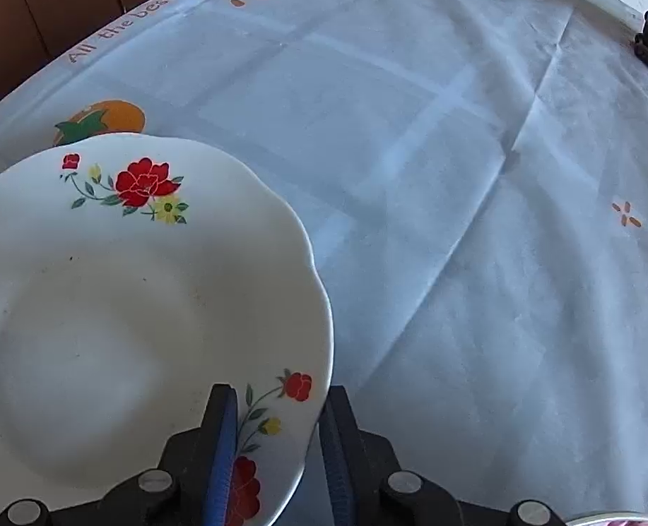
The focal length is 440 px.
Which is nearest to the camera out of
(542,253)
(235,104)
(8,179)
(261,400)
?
(261,400)

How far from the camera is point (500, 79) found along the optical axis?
9.71 inches

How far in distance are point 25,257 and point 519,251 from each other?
0.214m

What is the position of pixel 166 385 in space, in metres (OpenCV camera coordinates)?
(-0.054, 0.042, 0.138)

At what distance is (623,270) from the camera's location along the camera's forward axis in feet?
0.591

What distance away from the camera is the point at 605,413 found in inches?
5.71

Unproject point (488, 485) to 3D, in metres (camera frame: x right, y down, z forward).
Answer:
(0.061, 0.077, 0.132)

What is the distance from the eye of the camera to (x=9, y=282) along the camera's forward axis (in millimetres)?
146

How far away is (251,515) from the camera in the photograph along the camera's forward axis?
0.099m

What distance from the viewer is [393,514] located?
0.071 meters

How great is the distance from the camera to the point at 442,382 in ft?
0.492

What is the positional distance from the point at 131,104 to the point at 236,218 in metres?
0.125

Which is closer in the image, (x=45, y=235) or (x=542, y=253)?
(x=45, y=235)

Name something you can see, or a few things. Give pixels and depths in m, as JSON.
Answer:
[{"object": "counter", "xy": [446, 140], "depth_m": 0.212}, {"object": "plate", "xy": [100, 337], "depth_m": 0.145}]

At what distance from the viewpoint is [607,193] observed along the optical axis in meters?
0.205

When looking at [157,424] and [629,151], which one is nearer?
[157,424]

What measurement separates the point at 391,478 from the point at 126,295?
4.78 inches

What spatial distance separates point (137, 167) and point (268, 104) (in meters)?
0.086
